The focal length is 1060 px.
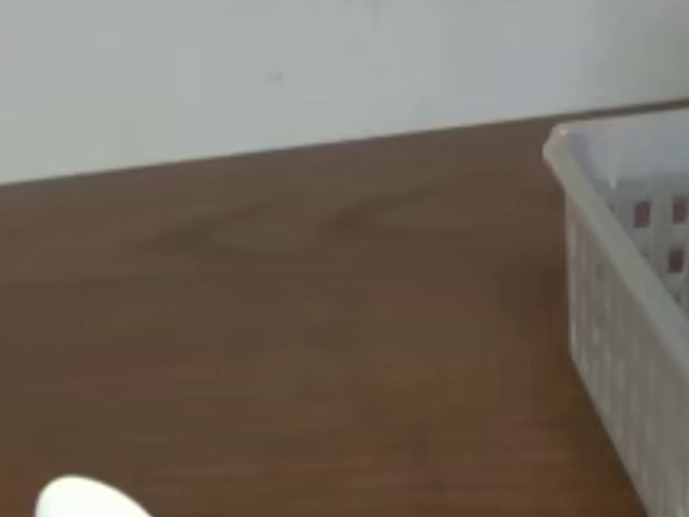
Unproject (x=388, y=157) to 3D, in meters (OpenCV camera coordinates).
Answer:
(0.022, -0.054, 0.587)

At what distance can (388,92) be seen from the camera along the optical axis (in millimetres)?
591

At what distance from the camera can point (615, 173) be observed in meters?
0.387

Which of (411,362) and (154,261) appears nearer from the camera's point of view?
(411,362)

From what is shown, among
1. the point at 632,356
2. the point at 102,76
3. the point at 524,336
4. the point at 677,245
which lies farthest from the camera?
the point at 102,76

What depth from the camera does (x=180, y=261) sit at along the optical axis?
19.78 inches

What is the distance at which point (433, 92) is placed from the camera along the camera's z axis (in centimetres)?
59.5

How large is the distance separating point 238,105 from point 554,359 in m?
0.248

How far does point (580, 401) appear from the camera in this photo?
394 millimetres

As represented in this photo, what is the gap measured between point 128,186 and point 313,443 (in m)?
0.253

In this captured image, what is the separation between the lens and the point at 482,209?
1.738 ft

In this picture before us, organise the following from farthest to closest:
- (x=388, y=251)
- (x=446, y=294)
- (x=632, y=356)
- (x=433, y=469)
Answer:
(x=388, y=251) > (x=446, y=294) > (x=433, y=469) > (x=632, y=356)

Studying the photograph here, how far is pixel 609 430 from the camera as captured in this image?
376 millimetres

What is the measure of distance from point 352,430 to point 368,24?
0.863 feet

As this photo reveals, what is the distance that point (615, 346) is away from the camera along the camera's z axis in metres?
0.349

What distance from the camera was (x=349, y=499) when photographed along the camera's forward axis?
0.351m

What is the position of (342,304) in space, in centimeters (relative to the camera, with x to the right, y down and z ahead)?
(-0.2, 2.0, 46.1)

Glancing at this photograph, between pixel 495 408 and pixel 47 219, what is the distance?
0.275 m

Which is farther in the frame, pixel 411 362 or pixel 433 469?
pixel 411 362

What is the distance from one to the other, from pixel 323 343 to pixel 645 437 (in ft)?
0.469

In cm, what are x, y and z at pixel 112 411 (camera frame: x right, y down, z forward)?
(-9.0, 5.9, 39.9)

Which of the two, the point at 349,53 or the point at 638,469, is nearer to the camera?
the point at 638,469

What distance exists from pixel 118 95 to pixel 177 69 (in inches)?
1.39
